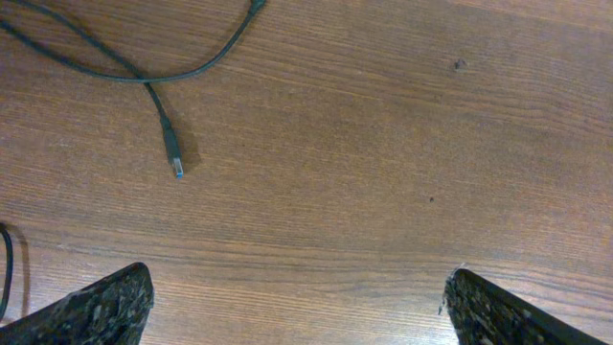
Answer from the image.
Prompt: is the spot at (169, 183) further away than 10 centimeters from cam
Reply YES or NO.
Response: YES.

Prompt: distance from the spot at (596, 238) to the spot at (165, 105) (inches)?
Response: Approx. 16 inches.

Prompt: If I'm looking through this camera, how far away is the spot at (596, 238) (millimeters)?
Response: Approx. 284 millimeters.

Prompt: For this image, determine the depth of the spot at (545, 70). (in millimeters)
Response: Approx. 294 millimeters.

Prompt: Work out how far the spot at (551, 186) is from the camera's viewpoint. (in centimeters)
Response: Approx. 28 centimeters.

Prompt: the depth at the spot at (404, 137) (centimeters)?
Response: Approx. 28 centimeters.

